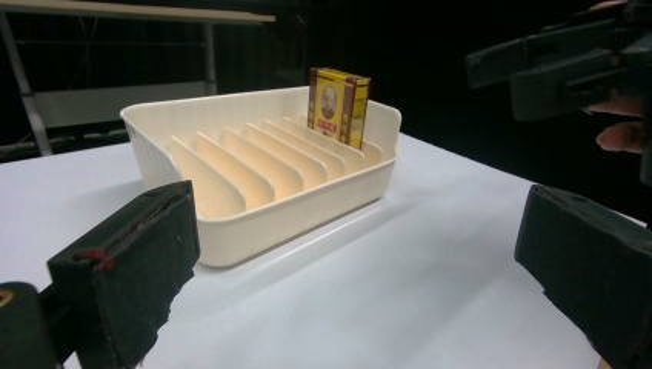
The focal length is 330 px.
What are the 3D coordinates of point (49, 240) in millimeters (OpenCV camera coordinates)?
(-218, 44, 261)

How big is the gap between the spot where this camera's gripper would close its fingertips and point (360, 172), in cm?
19.6

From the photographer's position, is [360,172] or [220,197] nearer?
[220,197]

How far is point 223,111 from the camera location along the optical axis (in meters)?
0.335

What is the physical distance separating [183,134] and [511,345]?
1.019ft

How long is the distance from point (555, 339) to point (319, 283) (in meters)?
0.166

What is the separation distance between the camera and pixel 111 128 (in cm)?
194.2

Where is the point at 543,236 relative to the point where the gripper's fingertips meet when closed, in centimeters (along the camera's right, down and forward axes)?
(4.3, 1.0, -3.1)

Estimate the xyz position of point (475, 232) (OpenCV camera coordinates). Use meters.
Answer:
(0.147, 0.047, 0.327)

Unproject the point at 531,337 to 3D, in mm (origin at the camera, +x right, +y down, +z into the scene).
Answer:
(138, 103, 223)

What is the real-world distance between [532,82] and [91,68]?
1.960 meters

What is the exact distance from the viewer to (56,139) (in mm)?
1766

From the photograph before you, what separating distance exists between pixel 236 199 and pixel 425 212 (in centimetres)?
20.4

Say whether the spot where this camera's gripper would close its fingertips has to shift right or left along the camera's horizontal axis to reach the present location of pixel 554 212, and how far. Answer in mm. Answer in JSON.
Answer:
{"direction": "right", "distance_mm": 44}

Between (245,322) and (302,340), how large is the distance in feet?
0.127

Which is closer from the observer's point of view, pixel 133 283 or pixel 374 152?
pixel 133 283

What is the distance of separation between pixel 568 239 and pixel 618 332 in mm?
19

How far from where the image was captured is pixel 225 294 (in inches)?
9.09

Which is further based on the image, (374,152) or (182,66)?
(182,66)

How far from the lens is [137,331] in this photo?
61 millimetres

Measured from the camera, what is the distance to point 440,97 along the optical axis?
0.753m

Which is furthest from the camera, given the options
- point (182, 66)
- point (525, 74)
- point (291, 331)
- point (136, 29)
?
point (182, 66)

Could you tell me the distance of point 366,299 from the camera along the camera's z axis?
0.787 feet

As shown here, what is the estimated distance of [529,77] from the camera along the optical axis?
15.4 cm

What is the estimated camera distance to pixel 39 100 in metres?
1.360

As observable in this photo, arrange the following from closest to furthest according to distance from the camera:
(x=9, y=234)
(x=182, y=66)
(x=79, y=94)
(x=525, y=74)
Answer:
1. (x=525, y=74)
2. (x=9, y=234)
3. (x=79, y=94)
4. (x=182, y=66)

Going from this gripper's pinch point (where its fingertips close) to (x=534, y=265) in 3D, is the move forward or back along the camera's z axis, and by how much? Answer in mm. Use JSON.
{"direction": "back", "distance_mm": 28}
